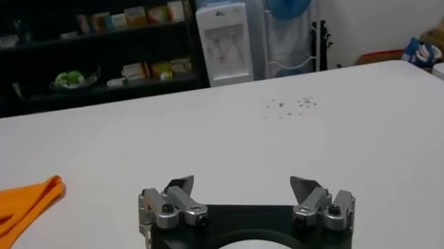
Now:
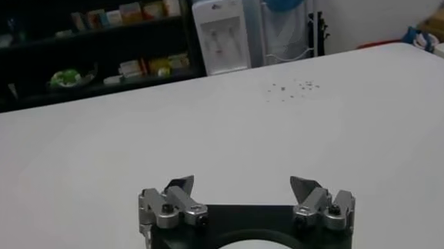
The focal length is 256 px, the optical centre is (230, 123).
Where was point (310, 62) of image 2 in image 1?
[311, 77]
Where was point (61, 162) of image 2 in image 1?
[61, 173]
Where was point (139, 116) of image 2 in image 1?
[140, 127]
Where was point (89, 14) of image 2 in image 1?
[95, 16]
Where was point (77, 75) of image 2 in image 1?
[80, 77]
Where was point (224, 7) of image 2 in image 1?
[227, 14]
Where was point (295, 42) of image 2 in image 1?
[298, 50]
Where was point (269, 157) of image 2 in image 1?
[266, 177]
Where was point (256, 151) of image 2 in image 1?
[253, 170]
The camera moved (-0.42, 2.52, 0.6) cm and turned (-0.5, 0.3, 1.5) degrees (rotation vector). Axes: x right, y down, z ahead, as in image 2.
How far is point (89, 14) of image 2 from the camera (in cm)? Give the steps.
Match in image 1: (95, 16)
Lens distortion: small
Without the rotation = (95, 16) rotated by (0.5, -0.3, -1.5) degrees = (90, 17)
Parallax in y = 17 - 14 = 3 px, too small to triangulate
Depth by eye: about 177.8 cm
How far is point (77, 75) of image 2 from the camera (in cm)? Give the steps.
Match in image 1: (80, 77)
Lens distortion: small
Without the rotation = (80, 77) rotated by (0.5, -0.3, -1.5) degrees = (77, 79)
Parallax in y = 79 - 75 = 4 px, too small to triangulate
Depth by eye: about 178.4 cm
